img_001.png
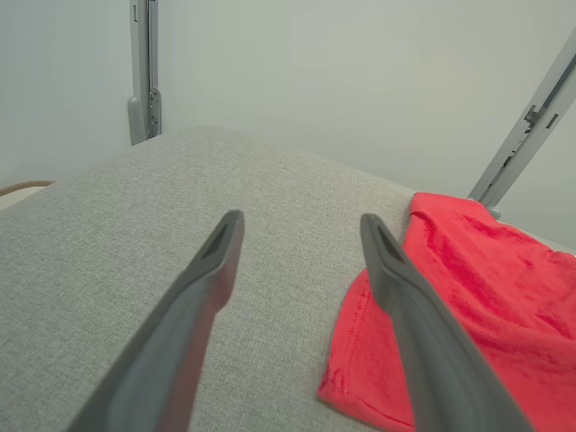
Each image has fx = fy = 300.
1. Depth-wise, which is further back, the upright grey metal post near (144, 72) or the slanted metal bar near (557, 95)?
the upright grey metal post
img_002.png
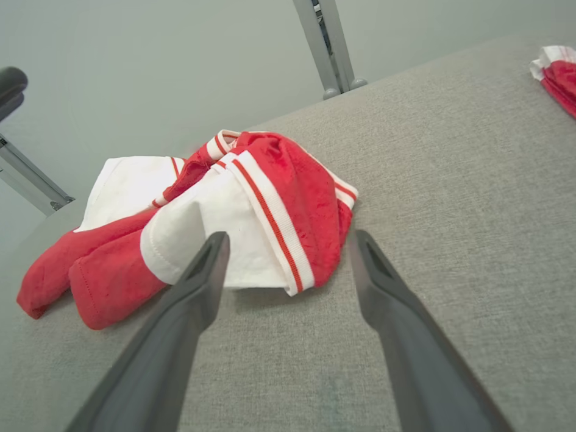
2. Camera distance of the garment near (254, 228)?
184 millimetres
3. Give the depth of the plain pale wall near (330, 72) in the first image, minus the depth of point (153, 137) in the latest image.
-149 millimetres
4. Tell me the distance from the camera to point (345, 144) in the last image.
286 millimetres
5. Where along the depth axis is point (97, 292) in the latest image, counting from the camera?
223 millimetres
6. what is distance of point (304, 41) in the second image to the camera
675 millimetres
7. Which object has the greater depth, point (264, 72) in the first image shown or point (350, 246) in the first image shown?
point (264, 72) in the first image shown
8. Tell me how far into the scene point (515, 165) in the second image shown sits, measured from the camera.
196 millimetres
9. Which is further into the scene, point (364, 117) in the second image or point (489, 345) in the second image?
point (364, 117) in the second image
